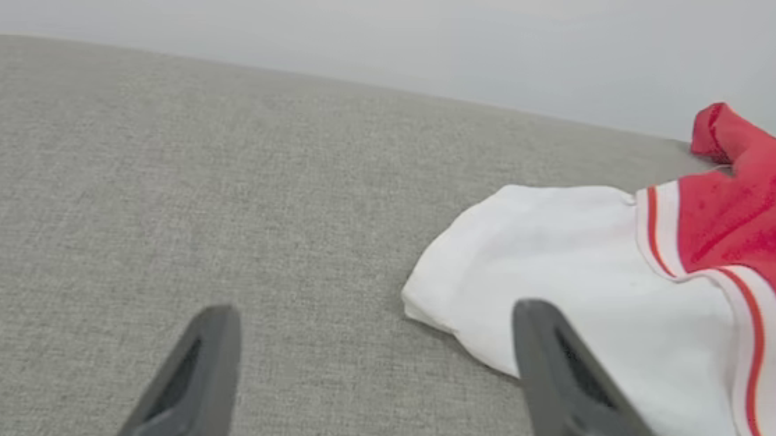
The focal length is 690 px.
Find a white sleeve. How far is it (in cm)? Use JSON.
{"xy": [542, 244], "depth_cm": 26.8}
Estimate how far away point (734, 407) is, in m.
0.223
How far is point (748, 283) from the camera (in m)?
0.231
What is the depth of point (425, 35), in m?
0.535
